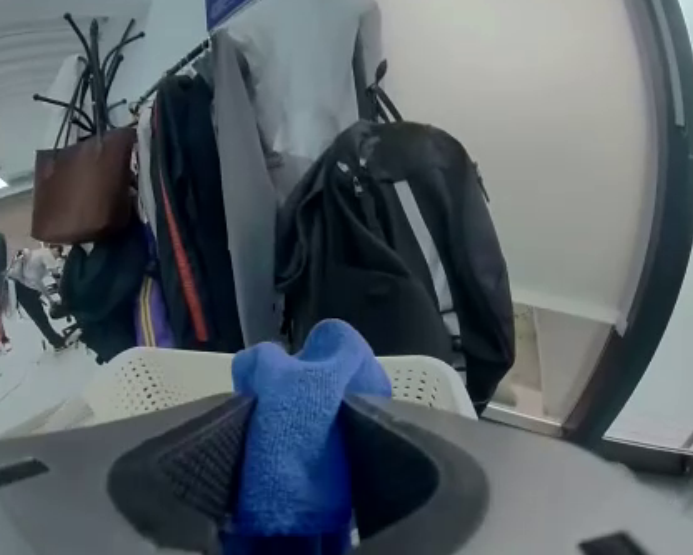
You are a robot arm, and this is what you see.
Camera-wise, the basket at (157, 375) or the blue towel at (297, 475), which is closer?
=> blue towel
how far apart the basket at (157, 375) and the blue towel at (297, 475)
(Unit: cm) Just the number.
=> 26.8
Estimate how far from the lens the spot at (478, 407) is. (Unit: cm) Just the number.
=> 41.5
Is it the spot at (332, 207) or the spot at (339, 455) that's farther from the camera?
=> spot at (332, 207)
